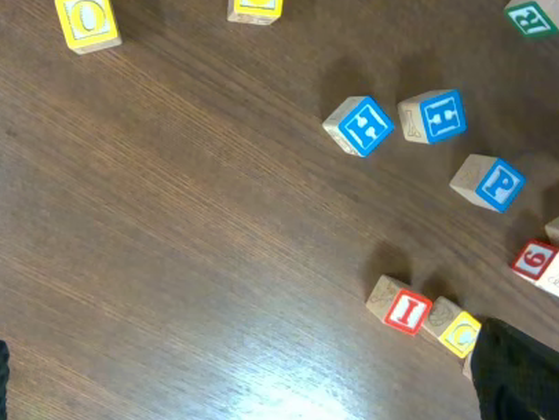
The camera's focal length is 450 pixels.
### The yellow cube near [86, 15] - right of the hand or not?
No

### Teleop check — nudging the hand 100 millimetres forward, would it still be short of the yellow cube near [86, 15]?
Yes

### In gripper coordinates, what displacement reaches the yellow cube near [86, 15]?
82 millimetres left, 53 millimetres up, 212 millimetres forward

